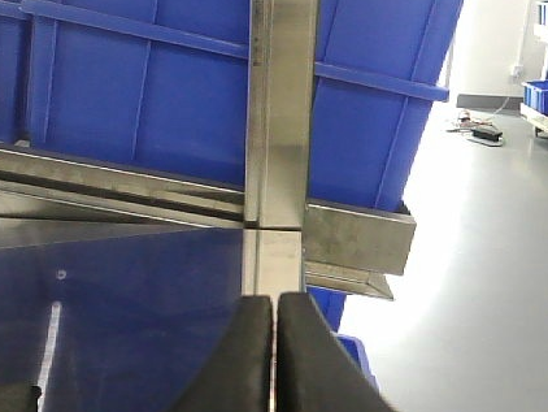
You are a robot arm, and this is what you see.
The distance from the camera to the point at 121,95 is 71.4cm.
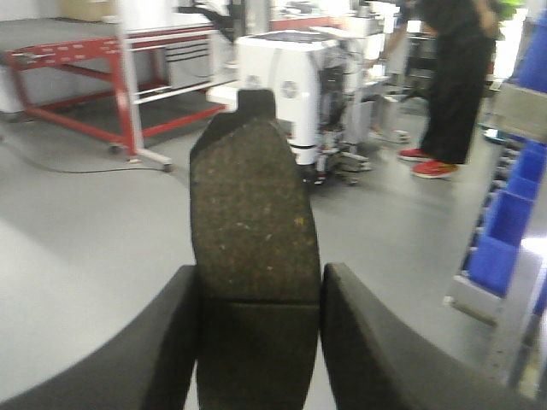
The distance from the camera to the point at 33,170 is 268.3cm.
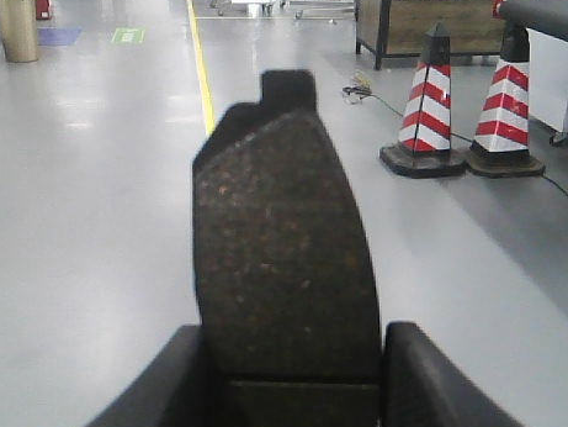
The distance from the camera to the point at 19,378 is 158.1cm.
